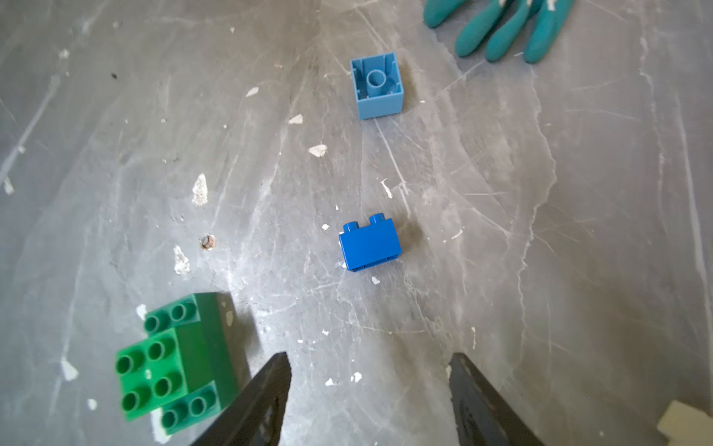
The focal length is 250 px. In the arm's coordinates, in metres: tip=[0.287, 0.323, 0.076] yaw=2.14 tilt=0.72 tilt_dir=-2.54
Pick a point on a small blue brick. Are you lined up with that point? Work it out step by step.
Small blue brick: at (370, 243)
Going straight down, the gripper lands at: (369, 337)
Error right in the picture ≈ 0.000 m
Error up in the picture ≈ 0.051 m
Picture right, in the arm's axes = (cos(yaw), sin(yaw)) = (cos(2.14), sin(2.14)) = (-0.539, 0.842)
Picture up, in the arm's axes = (-sin(yaw), cos(yaw)) = (-0.842, -0.539)
Move = error right × picture right + error up × picture up = 0.000 × (-0.539, 0.842) + 0.051 × (-0.842, -0.539) = (-0.043, -0.027) m
New position = tip + move = (0.287, 0.323) + (-0.043, -0.027) = (0.244, 0.296) m
Distance to move = √((-0.043)² + (-0.027)²) = 0.051 m
Lined up (within 0.02 m)? 0.051 ≥ 0.02, so no
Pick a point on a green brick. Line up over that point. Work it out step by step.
Green brick: at (184, 380)
Going straight down, the gripper lands at: (369, 337)
Error right in the picture ≈ -0.092 m
Error up in the picture ≈ -0.014 m
Picture right, in the arm's axes = (cos(yaw), sin(yaw)) = (cos(2.14), sin(2.14)) = (-0.539, 0.842)
Picture up, in the arm's axes = (-sin(yaw), cos(yaw)) = (-0.842, -0.539)
Move = error right × picture right + error up × picture up = -0.092 × (-0.539, 0.842) + (-0.014) × (-0.842, -0.539) = (0.061, -0.070) m
New position = tip + move = (0.287, 0.323) + (0.061, -0.070) = (0.348, 0.253) m
Distance to move = √(0.061² + (-0.070)²) = 0.093 m
Lined up before the move (within 0.02 m)? 0.093 ≥ 0.02, so no
